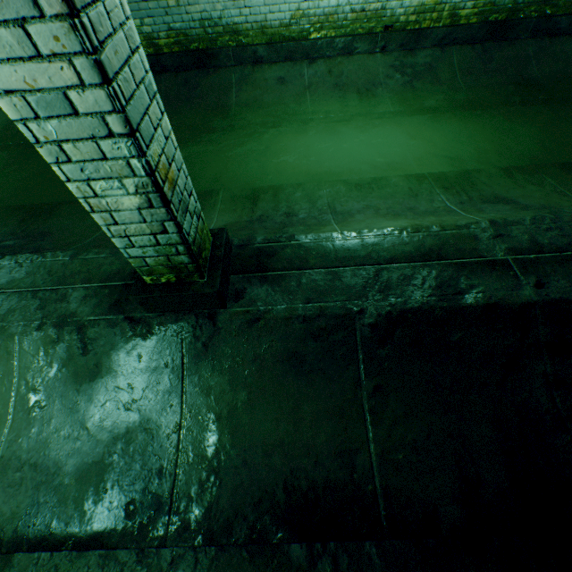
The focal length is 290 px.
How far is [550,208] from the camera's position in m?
2.71

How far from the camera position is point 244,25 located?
4691mm

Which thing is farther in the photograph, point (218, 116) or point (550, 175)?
point (218, 116)

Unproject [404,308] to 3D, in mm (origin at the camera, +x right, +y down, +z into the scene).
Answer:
(843, 162, 2037)

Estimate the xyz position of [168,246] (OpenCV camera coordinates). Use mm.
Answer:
(-708, -240, 1724)

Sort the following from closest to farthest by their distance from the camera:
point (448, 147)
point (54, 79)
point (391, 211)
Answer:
point (54, 79) < point (391, 211) < point (448, 147)

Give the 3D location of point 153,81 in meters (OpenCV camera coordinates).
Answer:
(-0.64, -0.99, 1.38)

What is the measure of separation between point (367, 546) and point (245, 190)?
3.41 meters

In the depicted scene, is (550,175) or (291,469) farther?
(550,175)

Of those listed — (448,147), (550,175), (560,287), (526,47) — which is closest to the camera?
(560,287)

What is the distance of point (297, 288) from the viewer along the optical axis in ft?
7.22

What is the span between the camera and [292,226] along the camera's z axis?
283 centimetres

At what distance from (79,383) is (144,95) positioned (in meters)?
1.96

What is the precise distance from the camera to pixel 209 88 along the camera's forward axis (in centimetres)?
496

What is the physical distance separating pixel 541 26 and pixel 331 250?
6.03 meters

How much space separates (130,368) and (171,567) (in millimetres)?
1219

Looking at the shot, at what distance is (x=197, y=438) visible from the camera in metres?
1.92

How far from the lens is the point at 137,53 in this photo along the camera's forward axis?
1238mm

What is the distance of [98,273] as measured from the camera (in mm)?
2430

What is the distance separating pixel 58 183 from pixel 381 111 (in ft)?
16.2

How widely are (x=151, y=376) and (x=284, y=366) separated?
3.16ft

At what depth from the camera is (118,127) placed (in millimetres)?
1150
